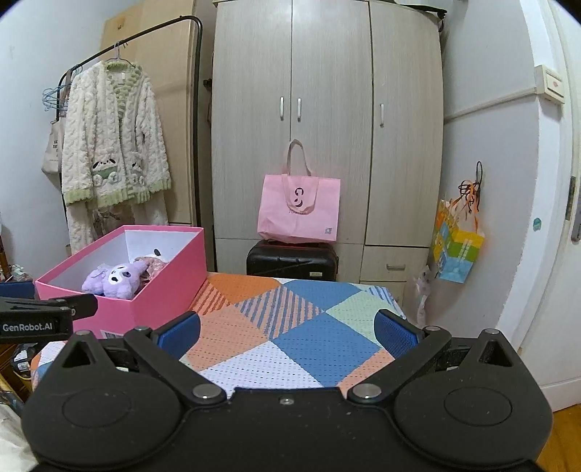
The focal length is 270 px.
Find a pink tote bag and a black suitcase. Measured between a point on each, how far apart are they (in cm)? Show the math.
Pink tote bag: at (299, 207), depth ≈ 107.0 cm
Black suitcase: at (311, 261), depth ≈ 103.2 cm
Gap in the image plane ≈ 21.7 cm
Depth gap = 107.0 - 103.2 = 3.8 cm
Straight-line distance = √(gap in the image plane² + depth gap²) = √(21.7² + 3.8²) = 22.0 cm
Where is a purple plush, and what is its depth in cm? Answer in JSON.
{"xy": [109, 281], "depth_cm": 35.0}
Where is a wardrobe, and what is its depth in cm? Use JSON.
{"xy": [345, 77], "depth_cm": 96.5}
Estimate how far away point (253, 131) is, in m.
1.082
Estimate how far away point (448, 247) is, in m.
0.796
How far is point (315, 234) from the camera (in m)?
1.056
